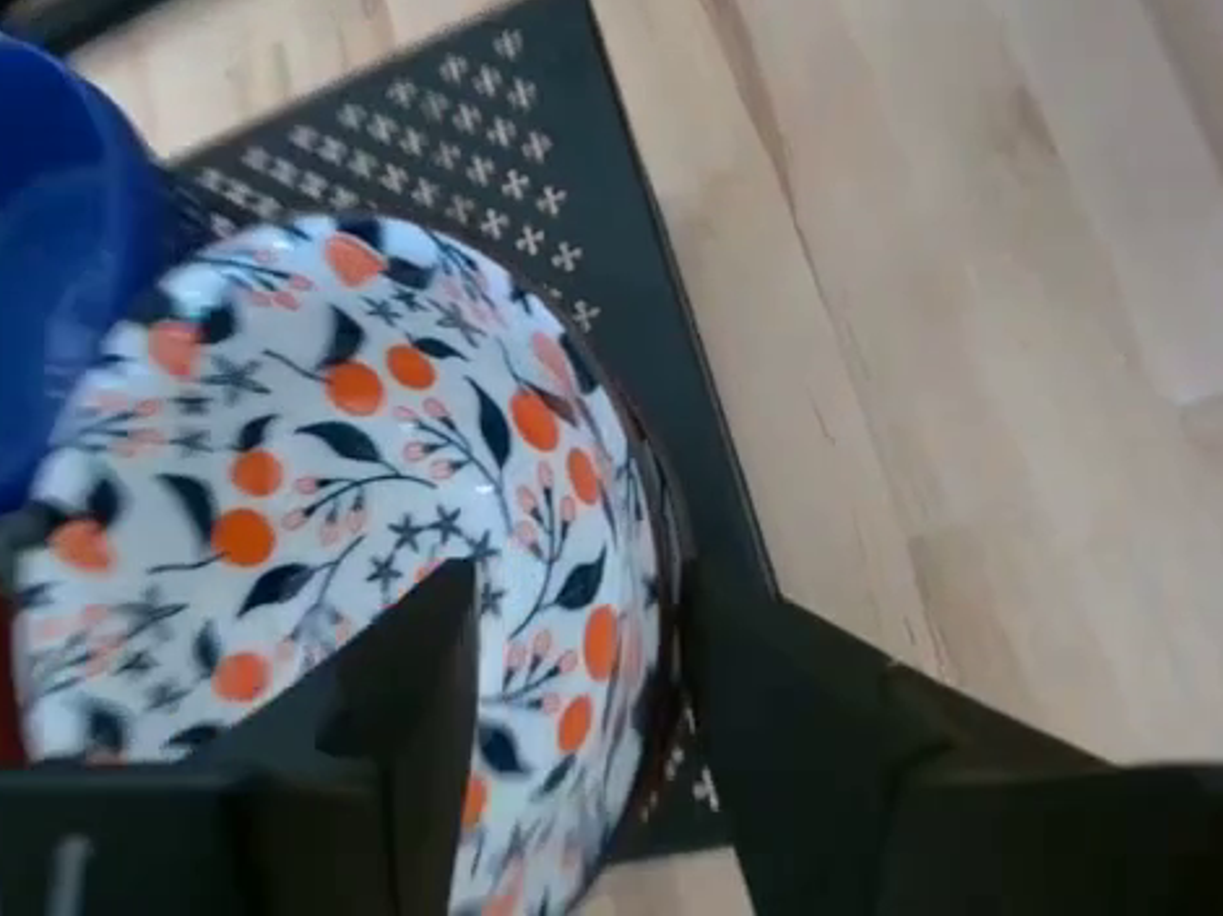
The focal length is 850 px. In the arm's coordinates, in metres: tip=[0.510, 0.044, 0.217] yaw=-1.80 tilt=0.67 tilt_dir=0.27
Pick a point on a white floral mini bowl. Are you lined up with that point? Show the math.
White floral mini bowl: pixel (349, 422)
Going straight down, the gripper lands at: (750, 637)
Offset right in the image ≈ -0.048 m
Offset up in the image ≈ 0.034 m
Image right, in the arm's axes = (cos(yaw), sin(yaw)) = (cos(-1.80), sin(-1.80)) = (-0.227, -0.974)
Image up, in the arm's axes = (-sin(yaw), cos(yaw)) = (0.974, -0.227)
Move = offset right * image right + offset up * image up = -0.048 * (-0.227, -0.974) + 0.034 * (0.974, -0.227) = (0.044, 0.039) m
Goal = tip + move = (0.510, 0.044) + (0.044, 0.039) = (0.554, 0.083) m
Length of the move = sqrt(0.044^2 + 0.039^2) = 0.059 m
Lined up (within 0.02 m)? 0.059 >= 0.02, so no
